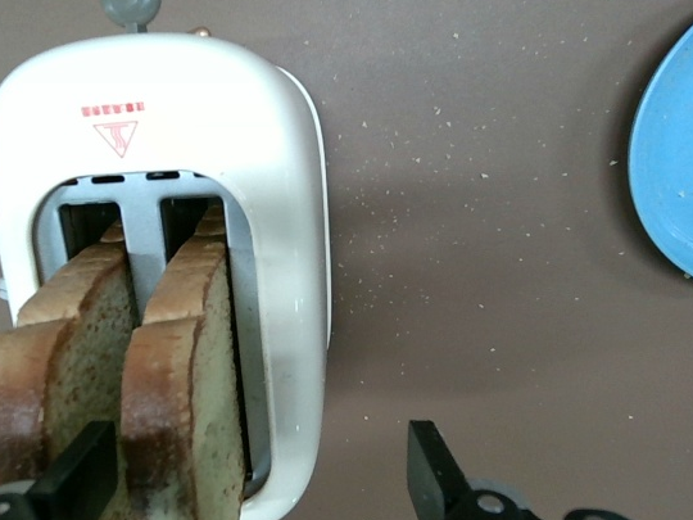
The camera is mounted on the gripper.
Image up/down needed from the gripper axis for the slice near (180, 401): up
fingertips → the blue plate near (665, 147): 31 cm
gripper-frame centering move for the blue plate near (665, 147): 25 cm right; 11 cm up
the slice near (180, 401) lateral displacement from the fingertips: 2 cm left
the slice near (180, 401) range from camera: 13 cm
